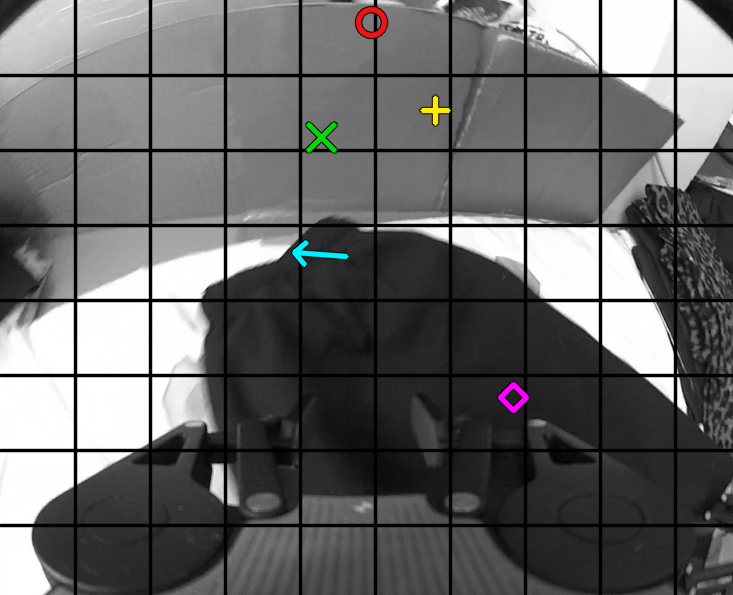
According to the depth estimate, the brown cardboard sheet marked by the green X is 27.0 centimeters from the camera.
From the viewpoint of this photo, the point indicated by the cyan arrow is 23.2 centimeters away.
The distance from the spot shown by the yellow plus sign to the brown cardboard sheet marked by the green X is 10.2 centimeters.
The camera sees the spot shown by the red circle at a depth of 17.6 centimeters.
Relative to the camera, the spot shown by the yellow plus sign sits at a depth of 24.9 centimeters.
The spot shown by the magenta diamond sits 22.3 centimeters from the camera.
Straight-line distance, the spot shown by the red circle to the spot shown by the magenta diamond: 29.0 centimeters.
